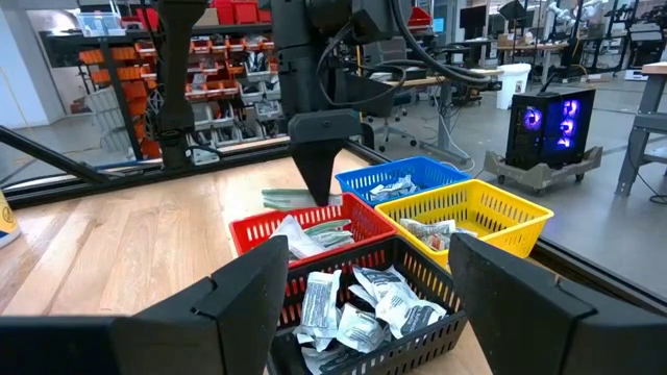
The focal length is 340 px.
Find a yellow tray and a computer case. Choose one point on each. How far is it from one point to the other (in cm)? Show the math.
Yellow tray: pixel (505, 219), depth ≈ 38.8 cm
Computer case: pixel (549, 120), depth ≈ 216.4 cm
Difference across the image ≈ 128.4 cm
Depth difference = 216.4 - 38.8 = 177.6 cm
Straight-line distance = sqrt(difference across the image^2 + depth difference^2) = sqrt(128.4^2 + 177.6^2) = 219.2 cm
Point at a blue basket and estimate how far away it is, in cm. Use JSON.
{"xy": [431, 175], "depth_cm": 50.4}
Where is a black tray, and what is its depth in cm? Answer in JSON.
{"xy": [409, 352], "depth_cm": 24.0}
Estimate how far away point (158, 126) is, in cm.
63.1
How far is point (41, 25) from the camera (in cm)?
423.7
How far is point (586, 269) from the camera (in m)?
0.317
